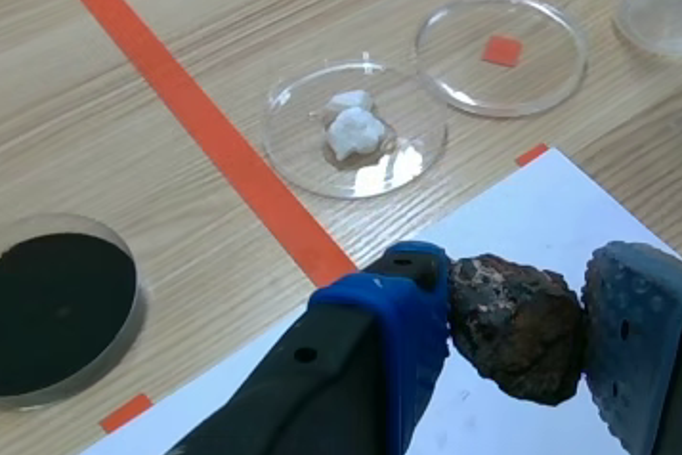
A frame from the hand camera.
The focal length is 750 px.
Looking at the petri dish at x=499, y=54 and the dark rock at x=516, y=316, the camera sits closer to the dark rock.
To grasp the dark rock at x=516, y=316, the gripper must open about 26 millimetres.
